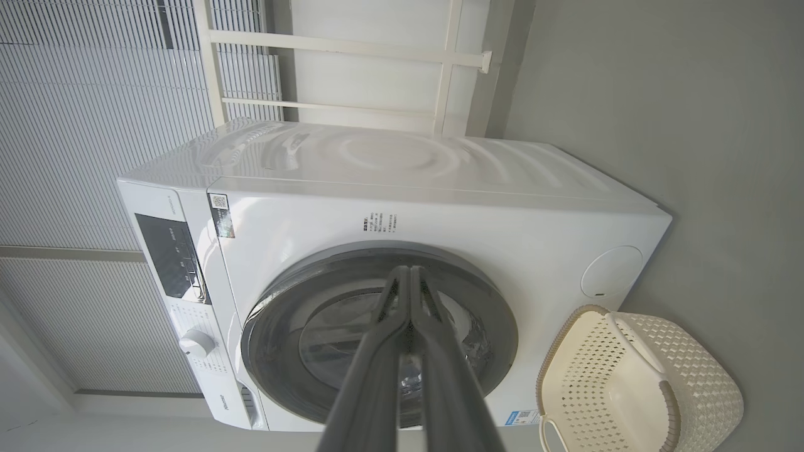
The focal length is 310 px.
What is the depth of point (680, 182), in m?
0.440
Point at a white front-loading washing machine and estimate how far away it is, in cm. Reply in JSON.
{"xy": [283, 209], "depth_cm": 39.2}
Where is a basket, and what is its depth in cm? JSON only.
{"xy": [637, 393], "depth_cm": 50.0}
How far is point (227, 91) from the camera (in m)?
1.043
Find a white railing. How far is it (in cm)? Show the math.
Pixel: (448, 57)
Edges: (203, 68), (488, 68)
Size in the image = 488 − 203 = 285 px
True size ≈ 91.8 cm
Distance from the camera = focal length × true size / size in the image = 310 × 91.8 / 285 = 99.9 cm
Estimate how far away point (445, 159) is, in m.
0.557
